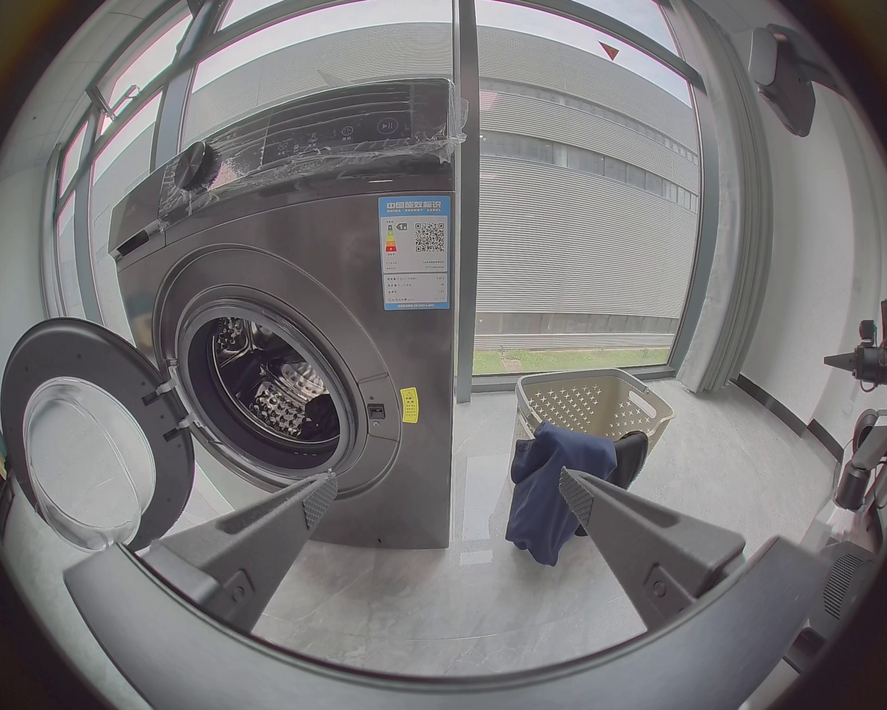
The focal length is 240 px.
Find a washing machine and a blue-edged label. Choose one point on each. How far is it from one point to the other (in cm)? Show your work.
Washing machine: at (304, 240), depth ≈ 20.2 cm
Blue-edged label: at (414, 250), depth ≈ 21.3 cm
Offset across the image ≈ 11.1 cm
Depth offset = 21.3 − 20.2 = 1.1 cm
Total distance = √(offset across the image² + depth offset²) = √(11.1² + 1.1²) = 11.2 cm
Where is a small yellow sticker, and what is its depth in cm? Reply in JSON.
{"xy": [408, 406], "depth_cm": 28.8}
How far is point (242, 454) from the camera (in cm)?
34.6
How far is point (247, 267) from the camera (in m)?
0.22
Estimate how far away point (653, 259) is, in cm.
96.8
